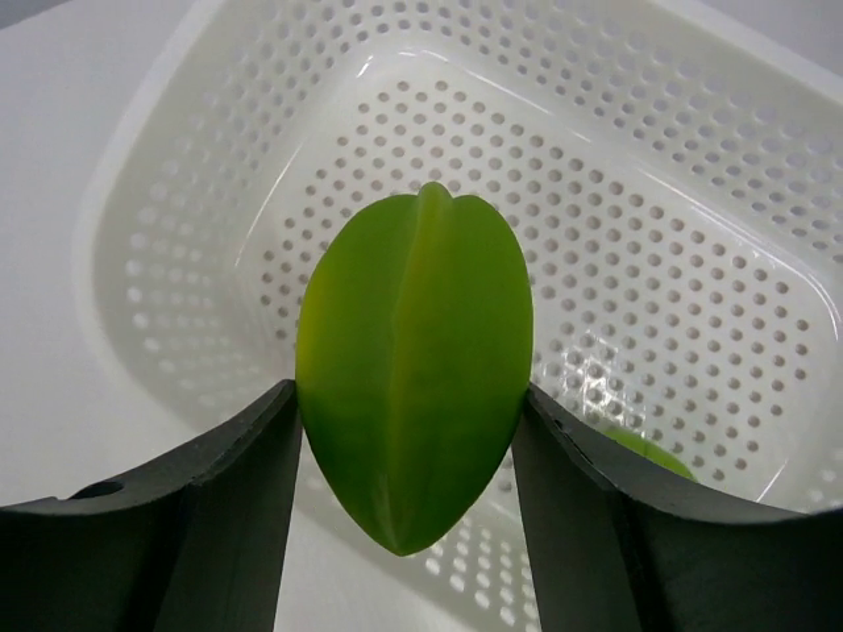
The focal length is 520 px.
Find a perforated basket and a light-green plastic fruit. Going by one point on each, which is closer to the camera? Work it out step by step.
Perforated basket: pixel (660, 165), depth: about 25.7 cm
Light-green plastic fruit: pixel (414, 348), depth: about 11.8 cm
Compare the depths: 11.8 < 25.7
Answer: light-green plastic fruit
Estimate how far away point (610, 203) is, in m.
0.27
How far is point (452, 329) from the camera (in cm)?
12.1
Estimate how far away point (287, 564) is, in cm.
27.8
